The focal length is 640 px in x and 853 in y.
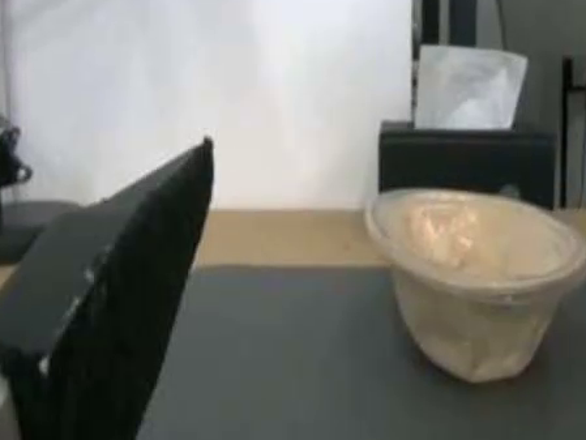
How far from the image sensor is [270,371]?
445 millimetres

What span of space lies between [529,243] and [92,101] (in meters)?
0.622

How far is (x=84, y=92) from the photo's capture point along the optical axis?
0.883 m

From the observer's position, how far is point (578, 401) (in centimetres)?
37.5

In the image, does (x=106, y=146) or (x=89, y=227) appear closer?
(x=89, y=227)

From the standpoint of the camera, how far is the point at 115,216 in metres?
0.107

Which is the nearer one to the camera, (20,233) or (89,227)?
(89,227)

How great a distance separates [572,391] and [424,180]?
316mm

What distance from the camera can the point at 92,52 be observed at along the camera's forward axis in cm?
87.6

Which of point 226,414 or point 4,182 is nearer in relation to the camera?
point 226,414

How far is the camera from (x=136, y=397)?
0.361 ft

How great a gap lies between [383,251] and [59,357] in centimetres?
33.3

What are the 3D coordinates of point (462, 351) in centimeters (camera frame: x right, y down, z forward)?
(10.6, 6.2, 38.7)

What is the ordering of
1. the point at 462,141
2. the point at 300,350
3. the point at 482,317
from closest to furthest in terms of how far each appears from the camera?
1. the point at 482,317
2. the point at 300,350
3. the point at 462,141

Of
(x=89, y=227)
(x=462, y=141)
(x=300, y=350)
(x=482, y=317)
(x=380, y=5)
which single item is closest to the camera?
(x=89, y=227)

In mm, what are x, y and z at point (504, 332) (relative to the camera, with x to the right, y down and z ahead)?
(128, 51, 371)

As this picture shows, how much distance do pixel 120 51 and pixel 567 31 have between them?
135.8cm

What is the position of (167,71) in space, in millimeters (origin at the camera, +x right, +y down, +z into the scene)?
(-160, -148, 865)

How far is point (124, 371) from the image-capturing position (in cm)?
10.5

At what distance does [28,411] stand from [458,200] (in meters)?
0.475

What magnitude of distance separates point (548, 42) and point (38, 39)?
1.458 m

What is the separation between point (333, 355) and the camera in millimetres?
458

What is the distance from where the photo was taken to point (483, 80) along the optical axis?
2.300ft
